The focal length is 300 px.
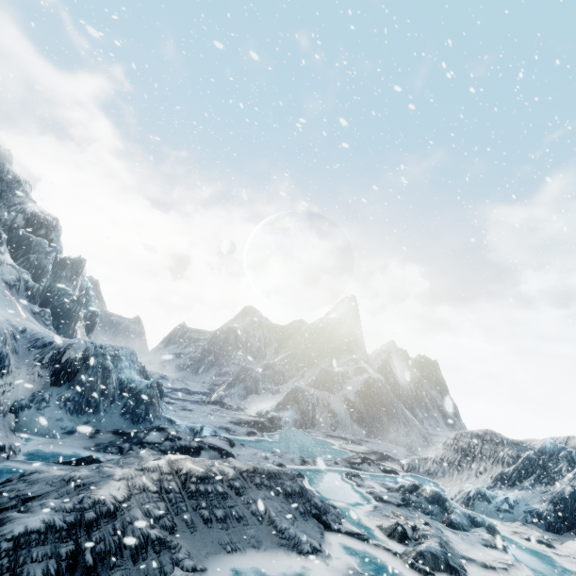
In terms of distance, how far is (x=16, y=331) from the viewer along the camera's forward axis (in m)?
20.2

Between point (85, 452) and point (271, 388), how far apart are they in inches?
1852

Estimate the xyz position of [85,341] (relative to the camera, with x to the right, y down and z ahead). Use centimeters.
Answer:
(-1372, 372, 2073)

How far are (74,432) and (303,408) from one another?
34.0 m

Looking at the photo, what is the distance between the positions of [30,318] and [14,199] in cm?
1933

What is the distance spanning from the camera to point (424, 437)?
54040 mm

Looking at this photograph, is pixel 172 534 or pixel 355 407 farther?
pixel 355 407

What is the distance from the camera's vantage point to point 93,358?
2076 centimetres

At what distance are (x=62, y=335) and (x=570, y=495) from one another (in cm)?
4295

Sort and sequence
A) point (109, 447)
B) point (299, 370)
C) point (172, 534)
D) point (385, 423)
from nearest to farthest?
point (172, 534) → point (109, 447) → point (385, 423) → point (299, 370)

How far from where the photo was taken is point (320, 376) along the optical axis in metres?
55.4

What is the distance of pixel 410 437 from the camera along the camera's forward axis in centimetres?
4835

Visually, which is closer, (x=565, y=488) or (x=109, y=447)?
(x=109, y=447)

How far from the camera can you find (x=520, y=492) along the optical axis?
2013 cm

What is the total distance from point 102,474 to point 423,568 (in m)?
10.7

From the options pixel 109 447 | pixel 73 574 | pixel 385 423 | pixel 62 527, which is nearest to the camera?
pixel 73 574

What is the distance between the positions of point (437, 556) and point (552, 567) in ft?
25.0

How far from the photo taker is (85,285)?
126 feet

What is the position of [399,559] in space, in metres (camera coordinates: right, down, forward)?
(3.91, 9.51, 10.35)

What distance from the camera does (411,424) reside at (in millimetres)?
52169

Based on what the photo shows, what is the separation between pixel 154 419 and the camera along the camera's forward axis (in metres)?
20.7

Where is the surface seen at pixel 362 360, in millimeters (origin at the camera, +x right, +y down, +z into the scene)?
(16100, 15749, 64155)
